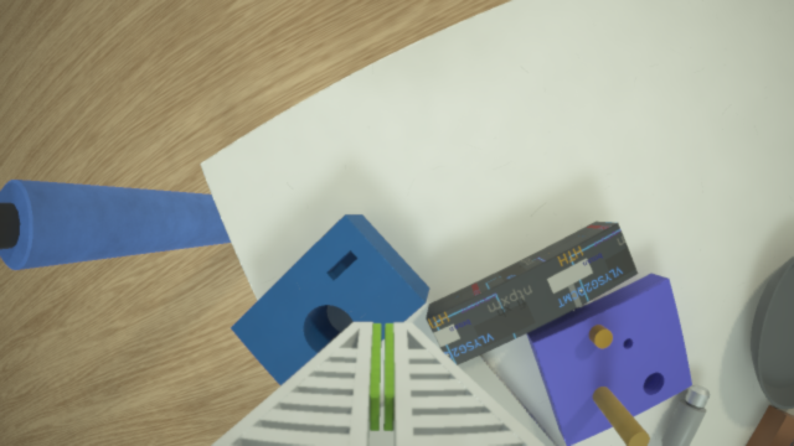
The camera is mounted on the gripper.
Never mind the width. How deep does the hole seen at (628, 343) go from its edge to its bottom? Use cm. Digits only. 0.7
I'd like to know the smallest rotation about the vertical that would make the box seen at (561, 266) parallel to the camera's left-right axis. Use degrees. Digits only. 26
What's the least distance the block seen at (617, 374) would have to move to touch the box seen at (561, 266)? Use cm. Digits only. 1.1
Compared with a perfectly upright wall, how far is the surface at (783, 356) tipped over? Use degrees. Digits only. 90
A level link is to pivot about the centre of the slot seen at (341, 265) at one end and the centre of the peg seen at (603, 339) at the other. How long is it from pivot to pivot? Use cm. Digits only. 14.7
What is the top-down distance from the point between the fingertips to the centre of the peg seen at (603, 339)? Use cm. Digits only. 11.0
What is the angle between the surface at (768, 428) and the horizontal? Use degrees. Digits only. 90
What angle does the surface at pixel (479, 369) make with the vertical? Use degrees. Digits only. 89
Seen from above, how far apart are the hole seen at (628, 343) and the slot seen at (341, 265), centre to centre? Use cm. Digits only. 17.0
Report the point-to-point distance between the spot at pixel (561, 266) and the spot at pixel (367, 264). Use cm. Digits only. 10.0
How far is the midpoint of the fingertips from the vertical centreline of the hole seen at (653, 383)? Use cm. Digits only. 16.4
